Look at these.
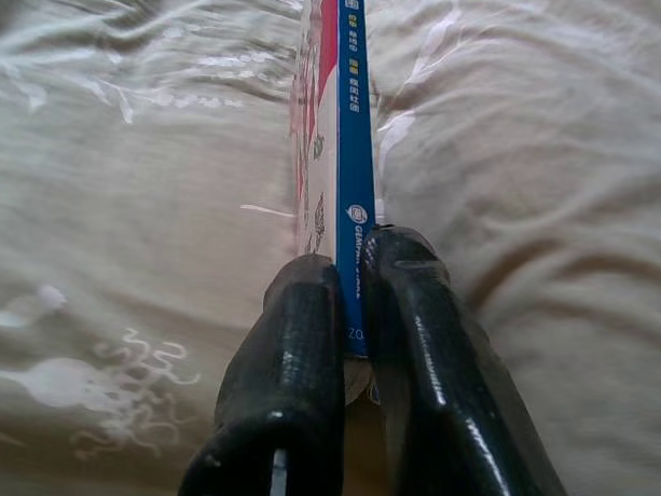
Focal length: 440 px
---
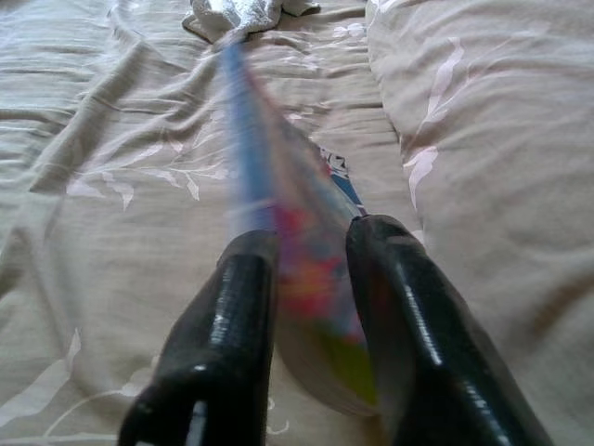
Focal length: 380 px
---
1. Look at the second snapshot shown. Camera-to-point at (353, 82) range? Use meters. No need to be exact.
0.41
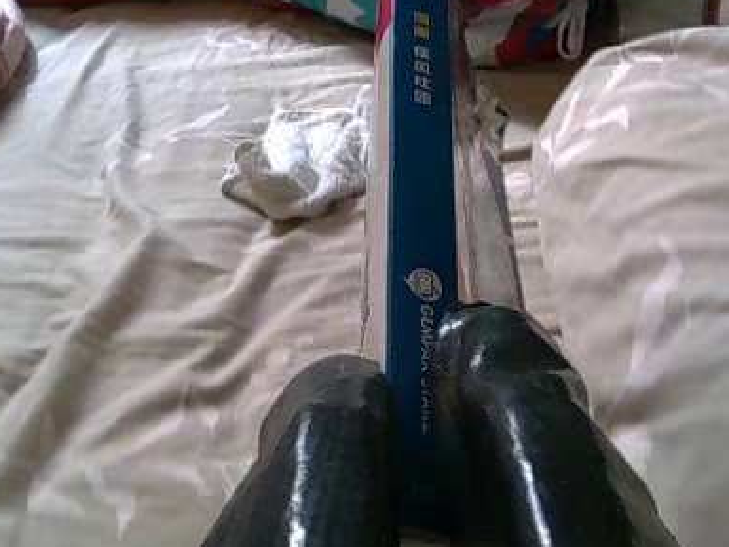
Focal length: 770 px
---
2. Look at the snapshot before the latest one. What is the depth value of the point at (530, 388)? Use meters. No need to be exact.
0.17
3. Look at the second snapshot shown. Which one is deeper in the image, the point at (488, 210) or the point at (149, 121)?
point at (149, 121)
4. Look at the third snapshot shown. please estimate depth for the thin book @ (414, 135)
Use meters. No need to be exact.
0.13
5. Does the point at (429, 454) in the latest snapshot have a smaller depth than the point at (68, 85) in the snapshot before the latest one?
Yes
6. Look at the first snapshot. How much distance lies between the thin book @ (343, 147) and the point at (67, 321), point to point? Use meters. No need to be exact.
0.16
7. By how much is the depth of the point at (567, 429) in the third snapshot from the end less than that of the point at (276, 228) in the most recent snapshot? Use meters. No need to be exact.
0.40
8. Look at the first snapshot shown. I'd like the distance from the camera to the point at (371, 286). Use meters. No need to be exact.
0.08
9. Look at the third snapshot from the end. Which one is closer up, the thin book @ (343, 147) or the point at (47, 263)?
thin book @ (343, 147)
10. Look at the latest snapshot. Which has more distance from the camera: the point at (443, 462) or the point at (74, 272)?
point at (74, 272)
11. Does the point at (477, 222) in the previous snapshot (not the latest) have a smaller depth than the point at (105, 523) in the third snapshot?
Yes
